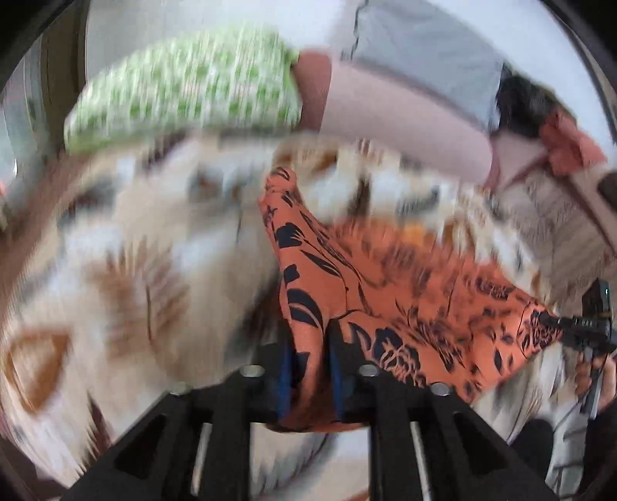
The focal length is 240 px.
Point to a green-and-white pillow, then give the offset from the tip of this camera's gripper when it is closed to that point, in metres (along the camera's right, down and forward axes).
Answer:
[185, 85], offset (-0.216, -0.353, 0.157)

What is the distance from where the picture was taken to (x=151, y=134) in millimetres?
344

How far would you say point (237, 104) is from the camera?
1.132 feet

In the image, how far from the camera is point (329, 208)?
35.2cm

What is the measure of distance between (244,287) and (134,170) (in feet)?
0.97

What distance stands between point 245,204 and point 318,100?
37.5cm

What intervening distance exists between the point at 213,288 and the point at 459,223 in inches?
20.01

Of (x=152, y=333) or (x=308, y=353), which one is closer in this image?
(x=308, y=353)

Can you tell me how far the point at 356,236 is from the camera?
30.7 centimetres

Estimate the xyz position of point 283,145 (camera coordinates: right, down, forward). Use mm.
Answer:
(-47, -233, 422)

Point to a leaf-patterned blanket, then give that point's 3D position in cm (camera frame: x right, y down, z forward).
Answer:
(135, 270), at (-18.9, 0.6, 21.1)

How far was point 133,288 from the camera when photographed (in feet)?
0.65

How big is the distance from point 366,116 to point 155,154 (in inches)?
19.43

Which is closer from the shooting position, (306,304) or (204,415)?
(204,415)

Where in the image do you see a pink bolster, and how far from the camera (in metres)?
[386, 116], 0.504 metres

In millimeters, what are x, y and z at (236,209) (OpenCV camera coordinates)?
(-95, -73, 300)

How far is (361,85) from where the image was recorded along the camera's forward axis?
1.524 feet

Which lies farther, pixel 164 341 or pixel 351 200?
pixel 351 200

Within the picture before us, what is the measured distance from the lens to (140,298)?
0.20 meters

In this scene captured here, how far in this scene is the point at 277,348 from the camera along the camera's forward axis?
0.286 ft
